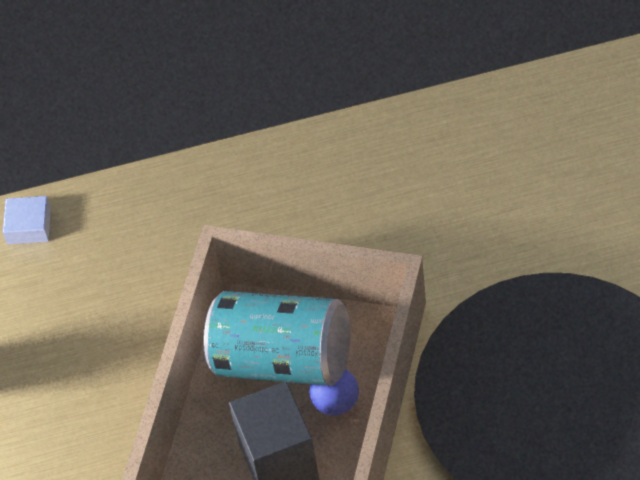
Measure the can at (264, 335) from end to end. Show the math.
Physical size: about 12.5 cm
Endpoints: (205, 331), (349, 343)
Apparent size = sqrt((349 - 205)^2 + (343 - 331)^2) = 144 px
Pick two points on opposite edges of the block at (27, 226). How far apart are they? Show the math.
Physical size: about 4.4 cm
Endpoints: (27, 197), (27, 242)
Apparent size = 242 - 197 = 45 px
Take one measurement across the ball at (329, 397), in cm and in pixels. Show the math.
Physical size: about 4.2 cm
Endpoints: (314, 405), (357, 385)
Apparent size = sqrt((357 - 314)^2 + (405 - 385)^2) = 47 px
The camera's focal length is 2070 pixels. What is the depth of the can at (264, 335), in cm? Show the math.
Depth = focal length * physical size / apparent size = 2070 * 12.5 / 144 = 179.7 cm
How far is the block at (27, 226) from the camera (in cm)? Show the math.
Depth = focal length * physical size / apparent size = 2070 * 4.4 / 45 = 202.4 cm
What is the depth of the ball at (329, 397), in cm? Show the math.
Depth = focal length * physical size / apparent size = 2070 * 4.2 / 47 = 185.0 cm
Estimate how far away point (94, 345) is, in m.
1.88
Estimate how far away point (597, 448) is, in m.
1.77
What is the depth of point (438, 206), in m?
1.93
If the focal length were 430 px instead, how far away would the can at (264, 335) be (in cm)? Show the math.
Depth = focal length * physical size / apparent size = 430 * 12.5 / 144 = 37.3 cm
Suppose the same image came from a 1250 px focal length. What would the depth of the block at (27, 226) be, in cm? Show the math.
Depth = focal length * physical size / apparent size = 1250 * 4.4 / 45 = 122.2 cm
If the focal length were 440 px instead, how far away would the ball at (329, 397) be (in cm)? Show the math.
Depth = focal length * physical size / apparent size = 440 * 4.2 / 47 = 39.3 cm
